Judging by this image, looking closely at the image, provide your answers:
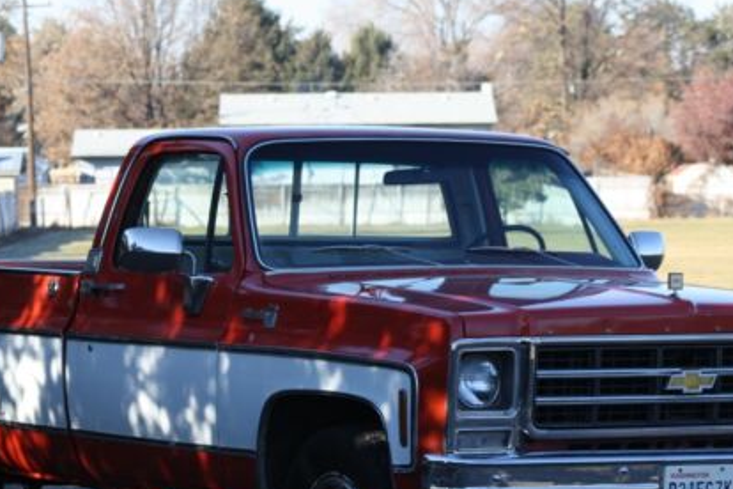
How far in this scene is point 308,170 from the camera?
387 inches

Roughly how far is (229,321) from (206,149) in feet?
3.45

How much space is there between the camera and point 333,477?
850 centimetres

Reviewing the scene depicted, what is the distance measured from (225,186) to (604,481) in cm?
243

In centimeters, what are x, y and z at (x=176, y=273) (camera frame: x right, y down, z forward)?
(-81, 12, 956)

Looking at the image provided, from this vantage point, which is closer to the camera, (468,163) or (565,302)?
(565,302)

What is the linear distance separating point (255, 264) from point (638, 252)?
194cm

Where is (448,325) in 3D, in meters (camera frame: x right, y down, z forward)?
(0.29, 0.28, 7.94)

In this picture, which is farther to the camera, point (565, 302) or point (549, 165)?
point (549, 165)

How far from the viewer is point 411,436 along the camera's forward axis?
26.3 ft

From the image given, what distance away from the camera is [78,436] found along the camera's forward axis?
9979 millimetres

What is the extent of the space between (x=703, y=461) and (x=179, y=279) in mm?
2486

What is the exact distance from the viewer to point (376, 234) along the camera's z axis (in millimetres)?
9856

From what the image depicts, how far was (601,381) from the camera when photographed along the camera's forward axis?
8194mm

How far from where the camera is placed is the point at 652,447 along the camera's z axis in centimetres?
833

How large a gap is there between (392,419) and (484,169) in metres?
2.38

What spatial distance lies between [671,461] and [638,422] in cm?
20

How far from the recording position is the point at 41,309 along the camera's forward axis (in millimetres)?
10287

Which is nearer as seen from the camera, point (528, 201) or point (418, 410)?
point (418, 410)

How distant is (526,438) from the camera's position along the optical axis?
8.08m

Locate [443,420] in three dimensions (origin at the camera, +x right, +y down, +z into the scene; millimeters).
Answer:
(272, 622, 7924)
